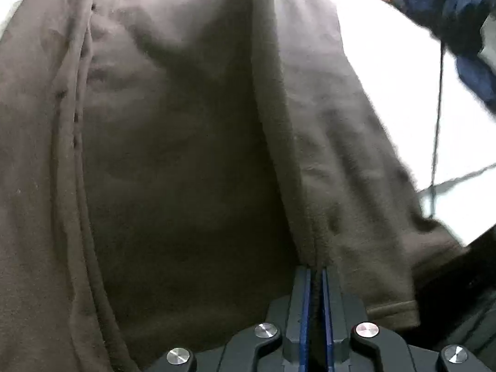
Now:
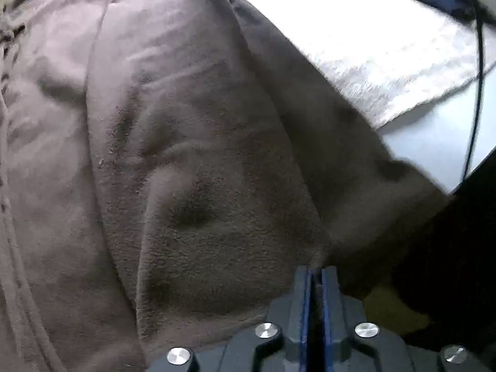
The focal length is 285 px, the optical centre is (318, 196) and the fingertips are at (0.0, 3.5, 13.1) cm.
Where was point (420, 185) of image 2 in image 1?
[444, 237]
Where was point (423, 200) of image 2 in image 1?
[445, 248]
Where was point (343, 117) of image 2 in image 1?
[398, 177]
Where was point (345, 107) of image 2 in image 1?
[400, 170]
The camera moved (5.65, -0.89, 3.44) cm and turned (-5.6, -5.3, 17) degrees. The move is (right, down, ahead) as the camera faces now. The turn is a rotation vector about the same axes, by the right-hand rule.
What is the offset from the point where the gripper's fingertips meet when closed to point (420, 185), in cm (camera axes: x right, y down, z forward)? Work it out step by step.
In image 1: (444, 237)
Lens distortion: too large to triangulate
Depth by eye ≈ 15.0 cm
Right of the camera ≈ 5.6 cm
Down from the camera ≈ -0.6 cm
Offset = (right, down, depth) − fingertips = (5.6, -0.6, 15.0) − (0.0, 3.5, 13.1) = (5.6, -4.1, 1.9) cm
If I closed now, would that point be between the fingertips? no
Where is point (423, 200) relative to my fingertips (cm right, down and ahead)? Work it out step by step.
In image 1: (445, 248)
Lens distortion: too large to triangulate
Depth by eye ≈ 14.6 cm
Right of the camera ≈ 5.6 cm
Down from the camera ≈ 0.2 cm
Offset = (right, down, depth) − fingertips = (5.6, 0.2, 14.6) − (0.0, 3.5, 13.1) = (5.6, -3.3, 1.5) cm
If I closed now, would that point be between the fingertips? no
